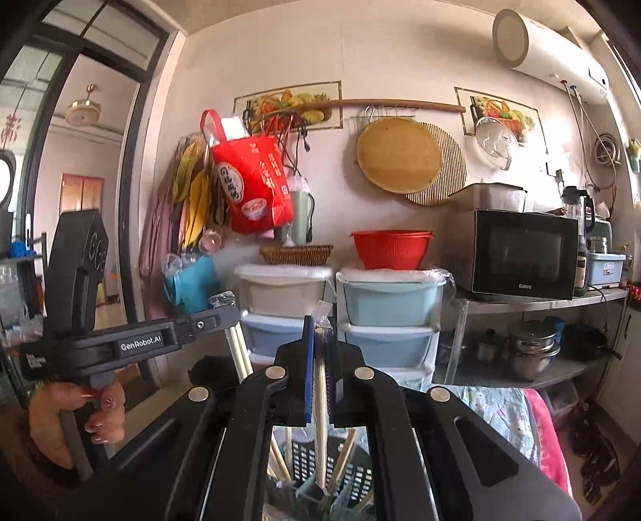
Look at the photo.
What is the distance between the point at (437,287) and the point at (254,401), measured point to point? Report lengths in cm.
74.2 centimeters
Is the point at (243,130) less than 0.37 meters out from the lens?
No
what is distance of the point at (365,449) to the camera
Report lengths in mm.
240 millimeters
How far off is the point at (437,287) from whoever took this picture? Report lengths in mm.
696 millimeters
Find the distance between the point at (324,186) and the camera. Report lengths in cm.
105.9 centimeters
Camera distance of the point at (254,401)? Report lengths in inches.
2.5 inches
